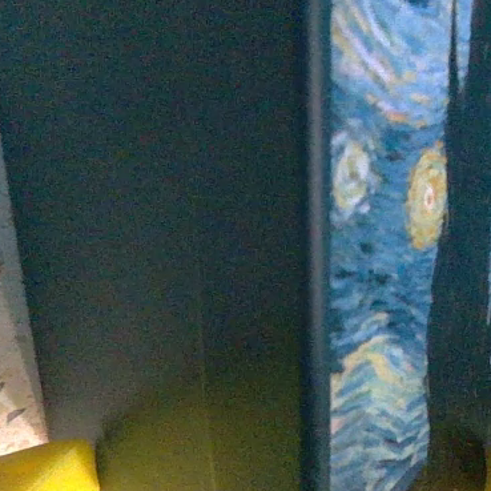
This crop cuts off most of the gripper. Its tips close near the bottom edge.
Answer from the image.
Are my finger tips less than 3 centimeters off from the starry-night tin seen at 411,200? no
